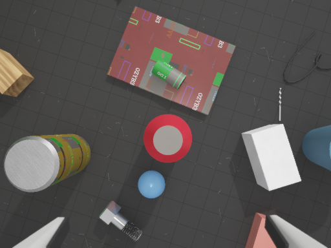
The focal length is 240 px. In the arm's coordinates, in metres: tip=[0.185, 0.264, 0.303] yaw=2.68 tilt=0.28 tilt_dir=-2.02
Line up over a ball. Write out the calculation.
Ball: at (151, 184)
Spot straight below the gripper: (167, 158)
Offset right in the picture ≈ -0.023 m
Offset up in the picture ≈ -0.033 m
Picture right, in the arm's axes = (cos(yaw), sin(yaw)) = (cos(2.68), sin(2.68)) = (-0.895, 0.445)
Picture up, in the arm's axes = (-sin(yaw), cos(yaw)) = (-0.445, -0.895)
Move = offset right · picture right + offset up · picture up = -0.023 · (-0.895, 0.445) + (-0.033) · (-0.445, -0.895) = (0.035, 0.019) m
Target = tip + move = (0.185, 0.264) + (0.035, 0.019) = (0.220, 0.283) m
Length of the move = √(0.035² + 0.019²) = 0.040 m
Already lined up (within 0.02 m)? 0.040 ≥ 0.02, so no
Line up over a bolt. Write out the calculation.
Bolt: at (120, 221)
Spot straight below the gripper: (167, 158)
Offset right in the picture ≈ -0.074 m
Offset up in the picture ≈ -0.094 m
Picture right, in the arm's axes = (cos(yaw), sin(yaw)) = (cos(2.68), sin(2.68)) = (-0.895, 0.445)
Picture up, in the arm's axes = (-sin(yaw), cos(yaw)) = (-0.445, -0.895)
Move = offset right · picture right + offset up · picture up = -0.074 · (-0.895, 0.445) + (-0.094) · (-0.445, -0.895) = (0.108, 0.051) m
Target = tip + move = (0.185, 0.264) + (0.108, 0.051) = (0.293, 0.315) m
Length of the move = √(0.108² + 0.051²) = 0.119 m
Already lined up (within 0.02 m)? 0.119 ≥ 0.02, so no
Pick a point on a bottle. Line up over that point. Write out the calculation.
Bottle: at (167, 138)
Spot straight below the gripper: (167, 158)
Offset right in the picture ≈ 0.001 m
Offset up in the picture ≈ 0.040 m
Picture right, in the arm's axes = (cos(yaw), sin(yaw)) = (cos(2.68), sin(2.68)) = (-0.895, 0.445)
Picture up, in the arm's axes = (-sin(yaw), cos(yaw)) = (-0.445, -0.895)
Move = offset right · picture right + offset up · picture up = 0.001 · (-0.895, 0.445) + 0.040 · (-0.445, -0.895) = (-0.019, -0.035) m
Target = tip + move = (0.185, 0.264) + (-0.019, -0.035) = (0.166, 0.229) m
Length of the move = √((-0.019)² + (-0.035)²) = 0.040 m
Already lined up (within 0.02 m)? 0.040 ≥ 0.02, so no
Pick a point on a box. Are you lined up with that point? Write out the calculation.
Box: at (271, 157)
Spot straight below the gripper: (167, 158)
Offset right in the picture ≈ 0.154 m
Offset up in the picture ≈ 0.007 m
Picture right, in the arm's axes = (cos(yaw), sin(yaw)) = (cos(2.68), sin(2.68)) = (-0.895, 0.445)
Picture up, in the arm's axes = (-sin(yaw), cos(yaw)) = (-0.445, -0.895)
Move = offset right · picture right + offset up · picture up = 0.154 · (-0.895, 0.445) + 0.007 · (-0.445, -0.895) = (-0.141, 0.062) m
Target = tip + move = (0.185, 0.264) + (-0.141, 0.062) = (0.044, 0.326) m
Length of the move = √((-0.141)² + 0.062²) = 0.154 m
Lined up (within 0.02 m)? 0.154 ≥ 0.02, so no
